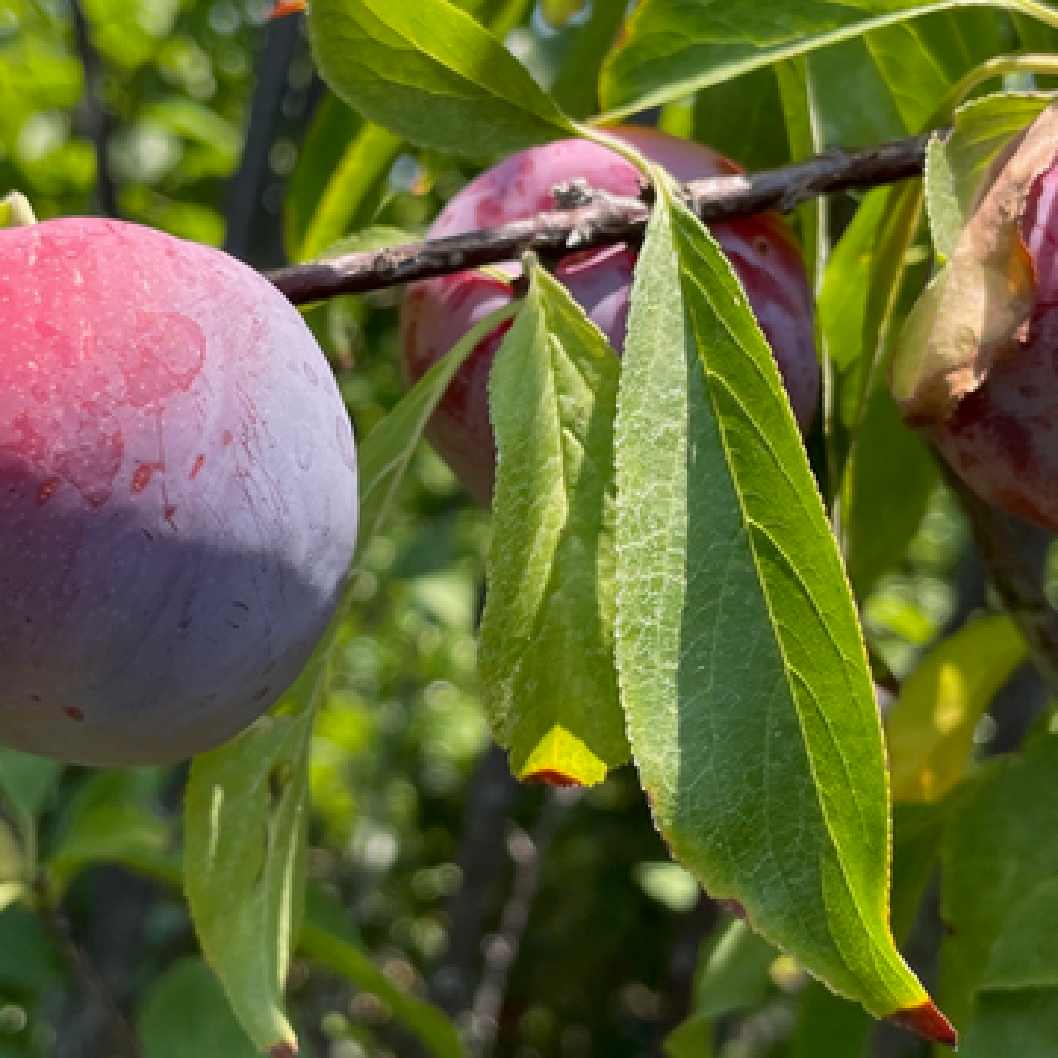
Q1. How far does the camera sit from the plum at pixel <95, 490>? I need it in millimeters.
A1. 217 millimetres

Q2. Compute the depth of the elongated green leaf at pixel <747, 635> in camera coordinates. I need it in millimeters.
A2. 212 millimetres

